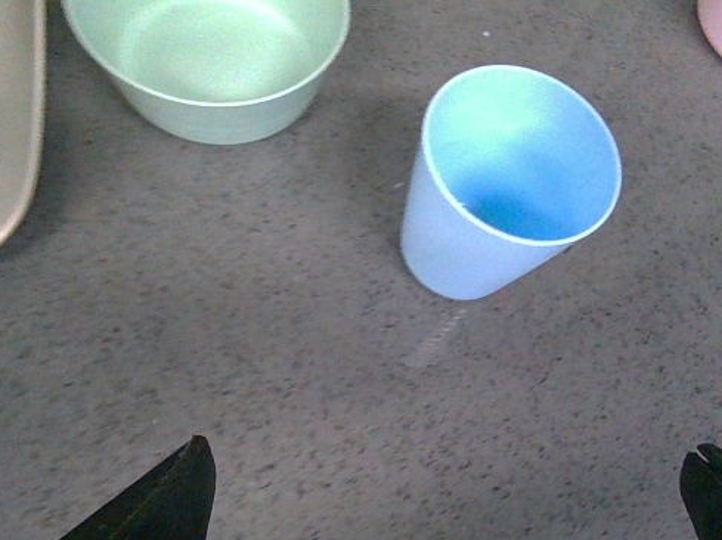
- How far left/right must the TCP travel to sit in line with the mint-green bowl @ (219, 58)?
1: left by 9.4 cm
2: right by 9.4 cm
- 1
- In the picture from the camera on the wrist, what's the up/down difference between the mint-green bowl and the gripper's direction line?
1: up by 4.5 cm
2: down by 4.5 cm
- 1
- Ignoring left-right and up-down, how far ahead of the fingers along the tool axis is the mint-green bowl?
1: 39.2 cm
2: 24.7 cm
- 2
